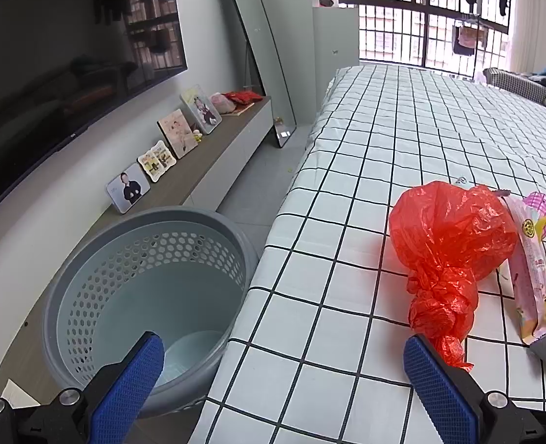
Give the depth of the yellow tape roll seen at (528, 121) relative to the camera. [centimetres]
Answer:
Not in this picture
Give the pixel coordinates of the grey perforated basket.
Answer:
(147, 276)
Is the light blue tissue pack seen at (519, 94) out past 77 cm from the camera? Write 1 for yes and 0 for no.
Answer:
Not in frame
